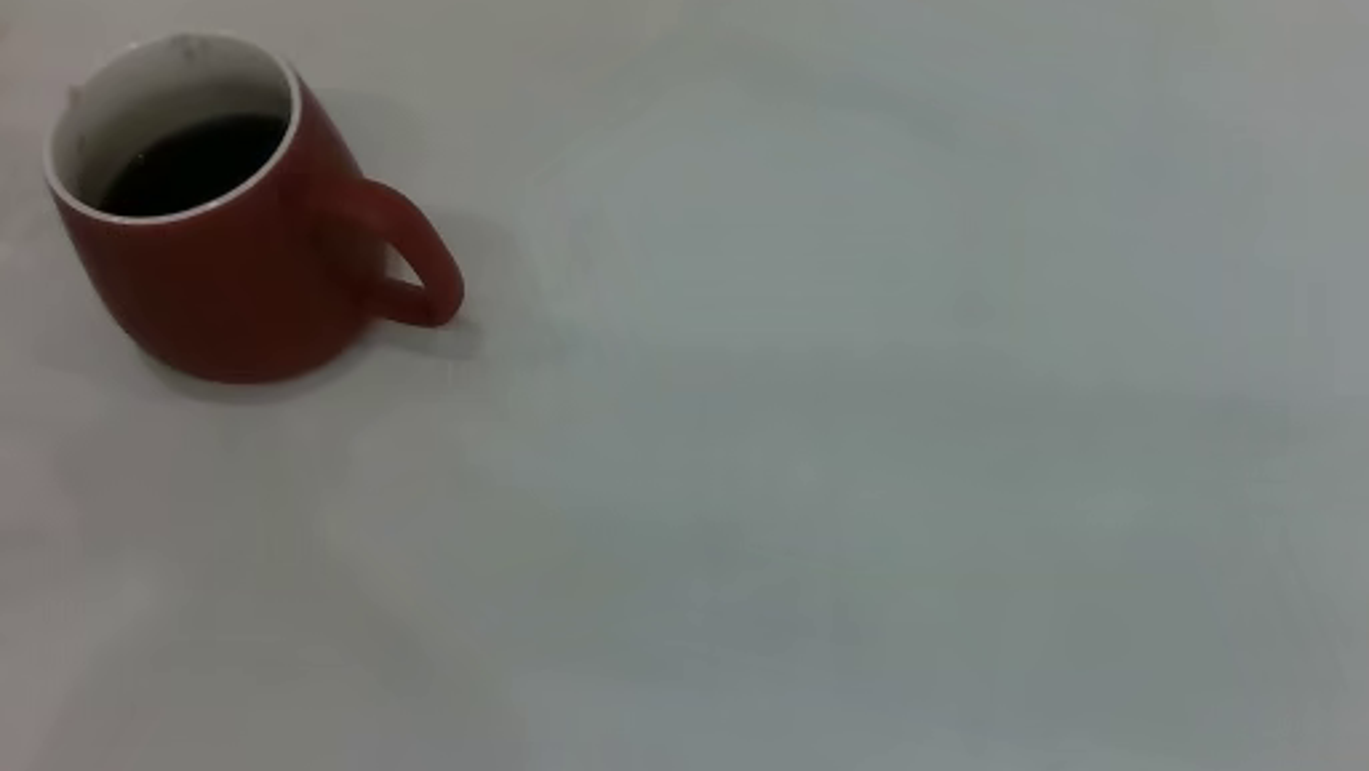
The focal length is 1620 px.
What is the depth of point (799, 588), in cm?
53.8
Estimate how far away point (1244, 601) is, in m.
0.536
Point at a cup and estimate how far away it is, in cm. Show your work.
Location: (230, 284)
Edges: (122, 329), (340, 136)
Size in pixels = sqrt((340 - 122)**2 + (329 - 136)**2) = 291 px
Actual size ~ 10.0 cm
Depth = focal length * actual size / size in pixels = 1620 * 10.0 / 291 = 55.7 cm
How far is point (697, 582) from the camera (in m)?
0.539
